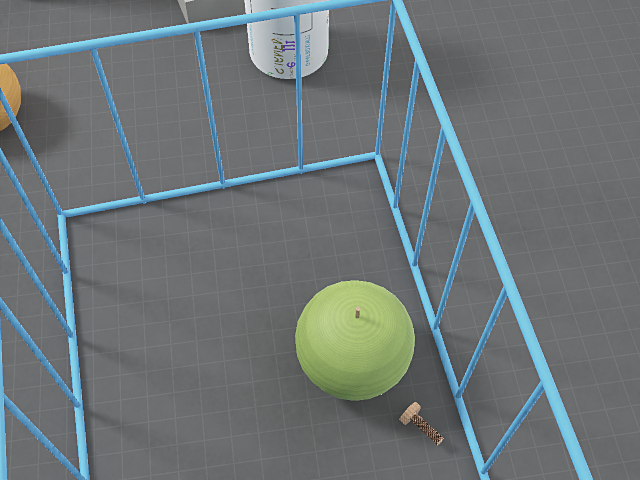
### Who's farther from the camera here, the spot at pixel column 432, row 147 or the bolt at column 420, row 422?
spot at pixel column 432, row 147

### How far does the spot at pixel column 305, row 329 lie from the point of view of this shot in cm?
46.1

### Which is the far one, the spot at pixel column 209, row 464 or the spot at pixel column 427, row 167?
spot at pixel column 427, row 167

